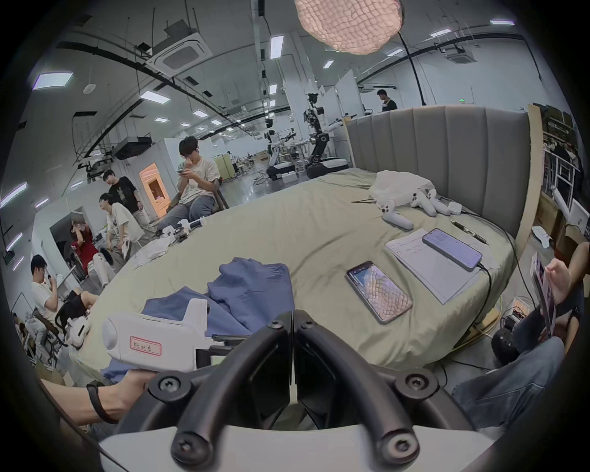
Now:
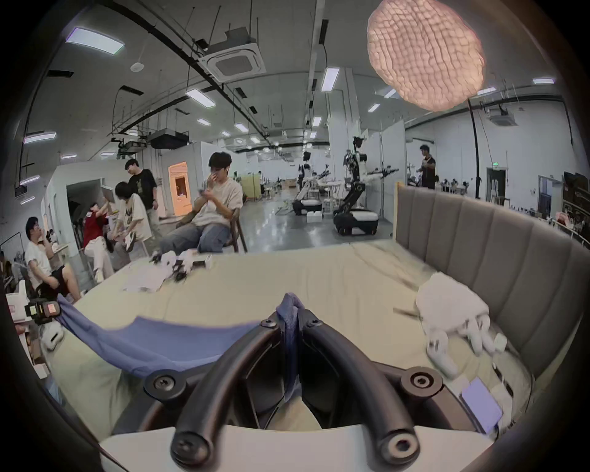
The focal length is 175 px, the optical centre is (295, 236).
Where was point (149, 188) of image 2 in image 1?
[130, 192]
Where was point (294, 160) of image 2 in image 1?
[260, 132]
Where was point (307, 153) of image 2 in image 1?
[269, 120]
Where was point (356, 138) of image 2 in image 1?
[310, 95]
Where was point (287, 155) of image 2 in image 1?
[251, 128]
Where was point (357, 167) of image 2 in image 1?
[317, 120]
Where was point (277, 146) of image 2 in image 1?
[239, 122]
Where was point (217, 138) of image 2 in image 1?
[179, 131]
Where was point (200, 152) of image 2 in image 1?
[166, 149]
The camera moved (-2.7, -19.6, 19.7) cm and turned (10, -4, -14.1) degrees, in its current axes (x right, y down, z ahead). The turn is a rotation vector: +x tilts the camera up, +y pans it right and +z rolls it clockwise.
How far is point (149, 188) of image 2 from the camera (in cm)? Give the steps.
In image 1: (130, 192)
Lens distortion: too large to triangulate
Depth ~ 200.7 cm
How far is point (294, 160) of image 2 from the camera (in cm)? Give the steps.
In image 1: (260, 132)
Lens distortion: too large to triangulate
Depth ~ 721.3 cm
